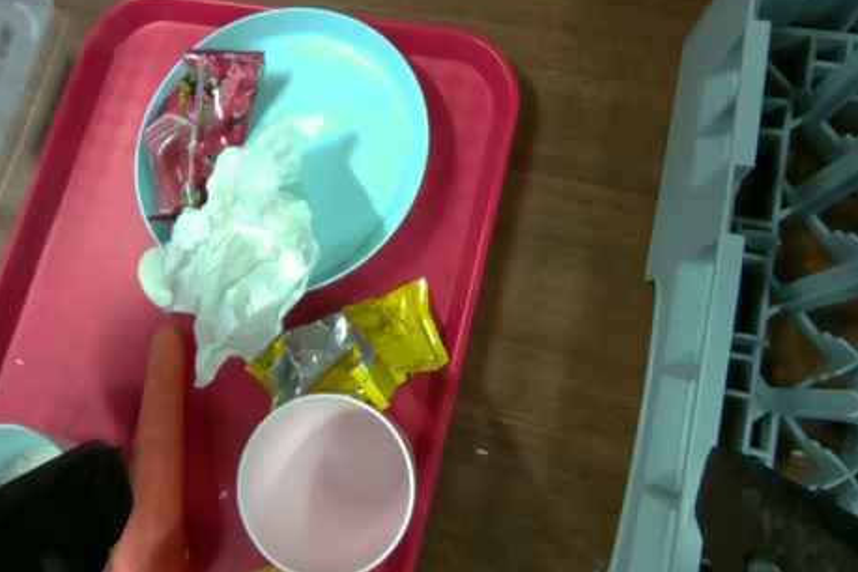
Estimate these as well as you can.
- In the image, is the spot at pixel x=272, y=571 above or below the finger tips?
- below
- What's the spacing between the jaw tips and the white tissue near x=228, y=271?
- about 246 millimetres
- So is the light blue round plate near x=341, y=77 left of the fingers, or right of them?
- left
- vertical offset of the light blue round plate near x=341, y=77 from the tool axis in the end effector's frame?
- 12 millimetres up
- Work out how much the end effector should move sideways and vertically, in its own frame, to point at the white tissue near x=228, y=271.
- 96 millimetres left, then 72 millimetres down
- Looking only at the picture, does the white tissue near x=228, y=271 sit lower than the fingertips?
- no
